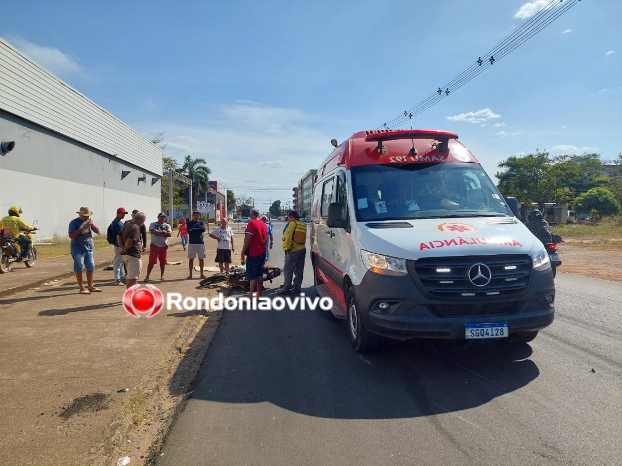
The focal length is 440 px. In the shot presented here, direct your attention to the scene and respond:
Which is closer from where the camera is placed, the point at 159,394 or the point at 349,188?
the point at 159,394

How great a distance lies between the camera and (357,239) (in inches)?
200

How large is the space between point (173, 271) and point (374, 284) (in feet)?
31.1

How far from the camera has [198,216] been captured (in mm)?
11438

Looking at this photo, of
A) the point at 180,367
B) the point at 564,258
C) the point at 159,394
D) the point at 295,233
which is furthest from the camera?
the point at 564,258

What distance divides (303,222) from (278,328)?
3374 mm

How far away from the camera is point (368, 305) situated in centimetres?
452

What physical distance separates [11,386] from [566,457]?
4815 millimetres

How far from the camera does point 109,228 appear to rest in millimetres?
10000

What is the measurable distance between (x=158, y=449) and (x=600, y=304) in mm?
7901

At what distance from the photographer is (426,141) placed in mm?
6117

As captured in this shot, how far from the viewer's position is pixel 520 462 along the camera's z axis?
2959mm

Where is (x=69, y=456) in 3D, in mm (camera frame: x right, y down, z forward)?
(-1694, 1569, 3076)

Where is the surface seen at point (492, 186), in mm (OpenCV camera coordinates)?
(2408, -616, 5832)

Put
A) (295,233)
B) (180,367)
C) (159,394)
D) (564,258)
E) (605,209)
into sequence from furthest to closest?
(605,209) → (564,258) → (295,233) → (180,367) → (159,394)

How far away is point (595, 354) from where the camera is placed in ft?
16.7

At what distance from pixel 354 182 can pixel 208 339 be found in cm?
294

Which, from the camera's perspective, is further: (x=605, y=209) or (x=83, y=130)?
(x=605, y=209)

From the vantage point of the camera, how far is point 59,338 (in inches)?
231

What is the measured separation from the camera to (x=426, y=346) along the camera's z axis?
17.9ft

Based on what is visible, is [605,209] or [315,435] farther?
[605,209]

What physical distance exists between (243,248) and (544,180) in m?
40.9

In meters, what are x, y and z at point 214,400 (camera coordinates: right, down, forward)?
(-0.89, 1.54, 4.03)
